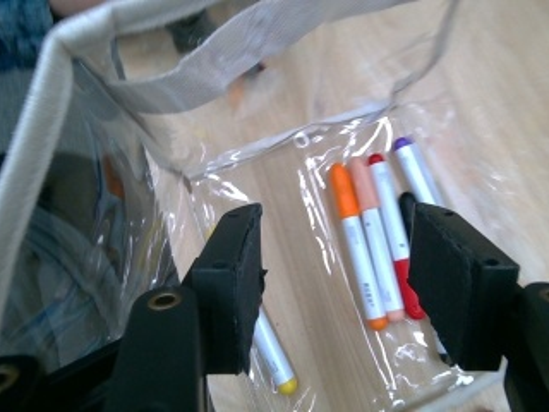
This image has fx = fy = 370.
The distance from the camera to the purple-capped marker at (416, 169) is 11.8 inches.
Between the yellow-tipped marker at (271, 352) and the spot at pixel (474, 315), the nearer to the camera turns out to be the spot at pixel (474, 315).
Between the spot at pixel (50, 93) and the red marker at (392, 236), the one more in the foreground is the spot at pixel (50, 93).
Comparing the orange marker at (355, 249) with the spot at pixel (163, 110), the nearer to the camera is the spot at pixel (163, 110).
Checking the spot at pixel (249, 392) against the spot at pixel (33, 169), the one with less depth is the spot at pixel (33, 169).
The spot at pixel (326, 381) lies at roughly 11.0 inches from the camera.
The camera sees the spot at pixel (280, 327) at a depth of 11.4 inches.
